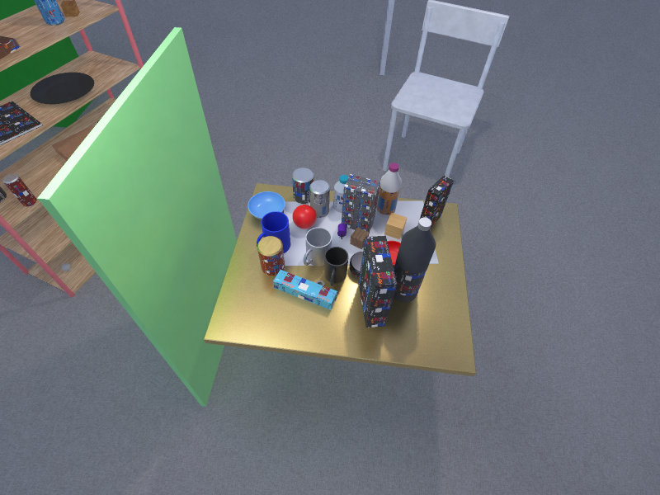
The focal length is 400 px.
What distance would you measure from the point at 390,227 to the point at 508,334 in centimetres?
96.4

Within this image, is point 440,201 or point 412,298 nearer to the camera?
point 412,298

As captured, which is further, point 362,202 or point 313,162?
point 313,162

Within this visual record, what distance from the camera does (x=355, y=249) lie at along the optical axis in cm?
129.0

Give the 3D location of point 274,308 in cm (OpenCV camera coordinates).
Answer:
(-16.2, 17.9, 115.1)

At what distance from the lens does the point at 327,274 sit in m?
1.19

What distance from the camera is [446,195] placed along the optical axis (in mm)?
1287

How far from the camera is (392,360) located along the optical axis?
106.6 cm

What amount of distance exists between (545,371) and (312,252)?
4.134 ft

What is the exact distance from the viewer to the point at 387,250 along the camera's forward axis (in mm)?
1010

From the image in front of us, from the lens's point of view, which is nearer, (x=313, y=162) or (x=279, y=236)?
(x=279, y=236)

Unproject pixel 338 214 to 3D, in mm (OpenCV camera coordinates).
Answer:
(30, -114, 1381)

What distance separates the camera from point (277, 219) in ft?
4.11

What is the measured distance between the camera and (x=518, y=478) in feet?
4.88

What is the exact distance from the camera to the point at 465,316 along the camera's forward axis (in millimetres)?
1153

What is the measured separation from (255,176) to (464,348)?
1758mm

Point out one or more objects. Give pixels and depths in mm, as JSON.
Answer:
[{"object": "mug", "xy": [276, 224], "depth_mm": 1275}, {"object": "box", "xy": [436, 200], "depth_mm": 1229}, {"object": "bottle", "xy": [413, 260], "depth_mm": 1010}, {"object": "can", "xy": [302, 185], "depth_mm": 1332}]

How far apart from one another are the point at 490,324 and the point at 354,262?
100.3 cm
